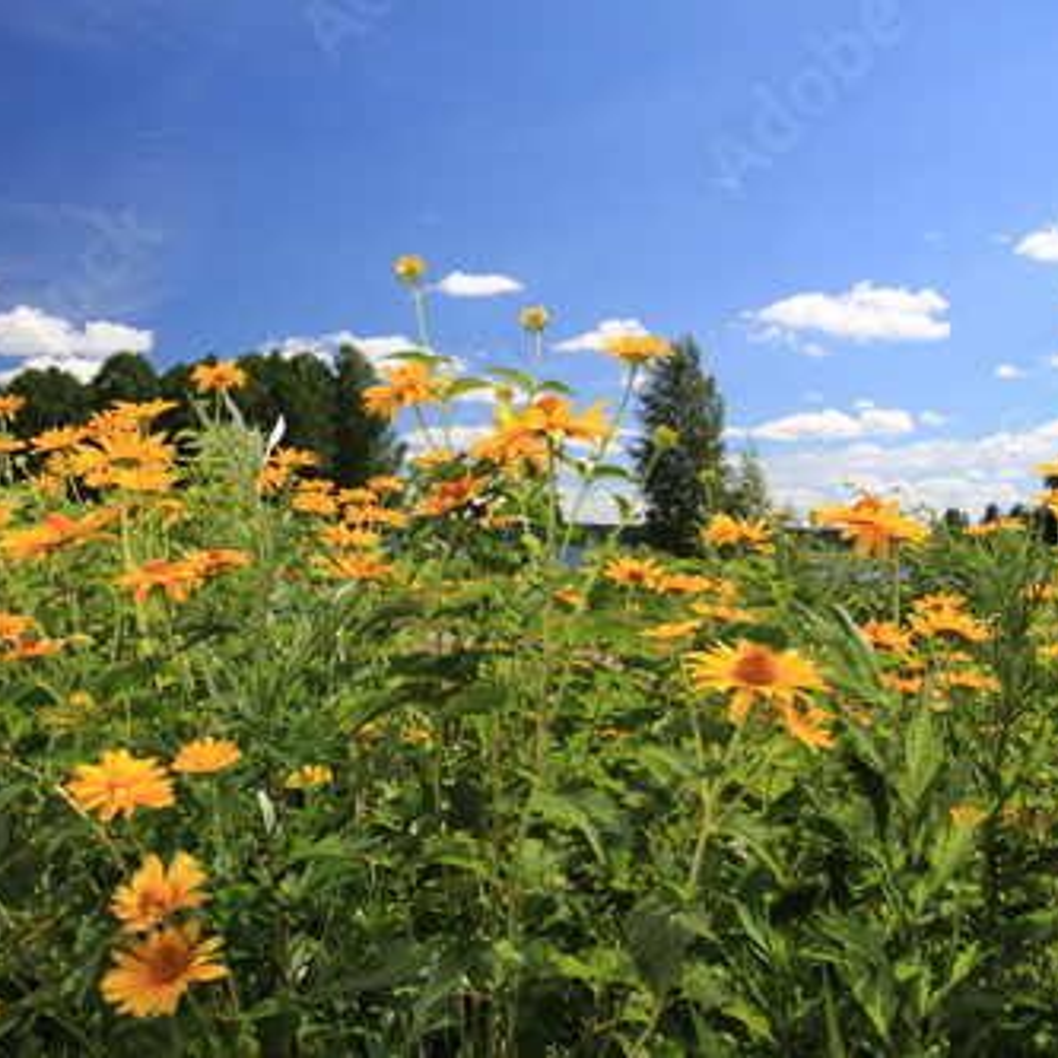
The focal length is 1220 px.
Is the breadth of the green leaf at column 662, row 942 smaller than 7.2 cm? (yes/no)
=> yes
